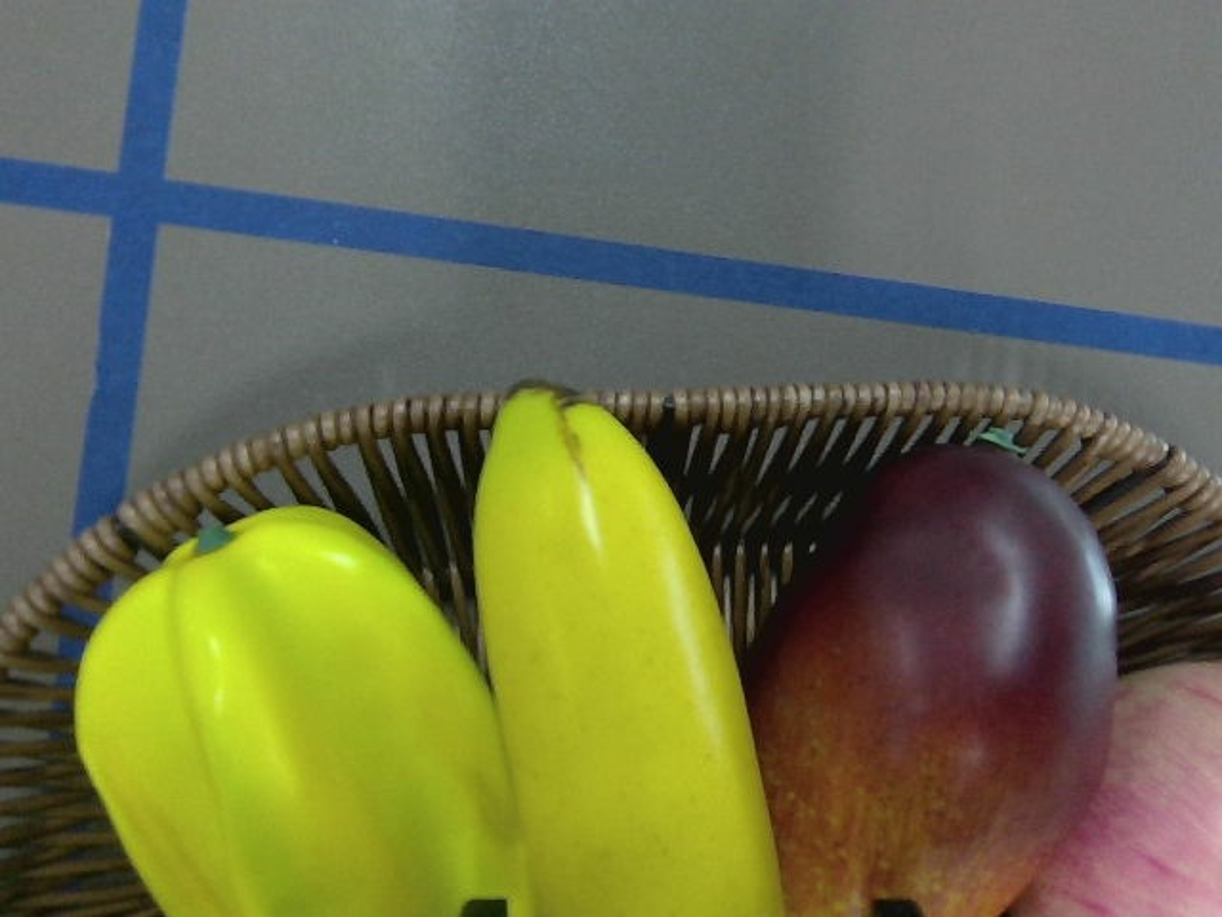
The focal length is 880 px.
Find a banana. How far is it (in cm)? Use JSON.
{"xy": [634, 772], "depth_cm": 13.4}
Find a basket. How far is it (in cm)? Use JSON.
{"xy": [757, 463], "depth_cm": 18.6}
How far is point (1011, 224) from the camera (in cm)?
22.4
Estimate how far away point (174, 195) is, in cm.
19.9
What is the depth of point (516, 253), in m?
0.209
